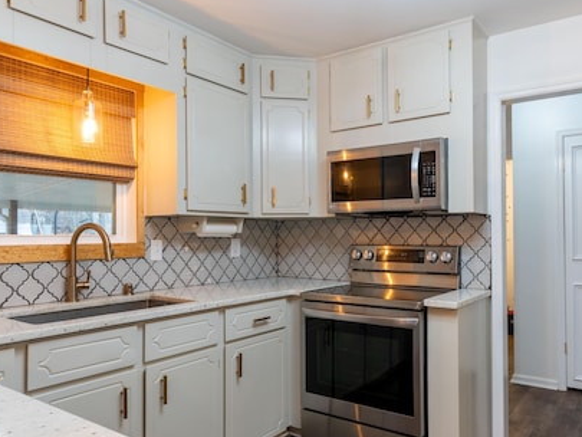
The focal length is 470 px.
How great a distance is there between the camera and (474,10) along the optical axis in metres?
2.40

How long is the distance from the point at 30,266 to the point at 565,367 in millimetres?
3609

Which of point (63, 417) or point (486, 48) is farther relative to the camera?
point (486, 48)

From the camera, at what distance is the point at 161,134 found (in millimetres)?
2674

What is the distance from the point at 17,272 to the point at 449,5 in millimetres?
2430

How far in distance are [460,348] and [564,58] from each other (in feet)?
5.42

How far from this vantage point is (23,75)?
231cm

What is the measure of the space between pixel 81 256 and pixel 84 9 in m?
1.16

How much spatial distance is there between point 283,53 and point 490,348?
2.20 meters

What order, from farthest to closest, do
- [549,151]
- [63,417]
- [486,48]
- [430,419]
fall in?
[549,151] → [486,48] → [430,419] → [63,417]

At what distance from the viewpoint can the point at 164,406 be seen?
2.10m

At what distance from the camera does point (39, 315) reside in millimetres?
2157

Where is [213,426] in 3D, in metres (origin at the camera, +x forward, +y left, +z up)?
(2.30, 0.38, -1.03)

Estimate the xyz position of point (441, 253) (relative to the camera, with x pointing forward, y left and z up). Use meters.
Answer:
(2.74, -0.91, -0.21)

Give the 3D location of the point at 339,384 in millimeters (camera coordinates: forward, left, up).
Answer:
(2525, -273, -920)

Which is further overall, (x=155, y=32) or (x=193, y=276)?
(x=193, y=276)

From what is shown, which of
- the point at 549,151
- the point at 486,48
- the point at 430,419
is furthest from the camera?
the point at 549,151

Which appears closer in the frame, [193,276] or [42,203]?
[42,203]

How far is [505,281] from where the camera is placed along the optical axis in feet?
8.50

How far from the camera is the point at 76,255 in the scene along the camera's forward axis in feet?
7.87

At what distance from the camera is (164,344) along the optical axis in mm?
2114

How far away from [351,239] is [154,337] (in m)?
1.56

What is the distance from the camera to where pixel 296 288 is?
284 cm
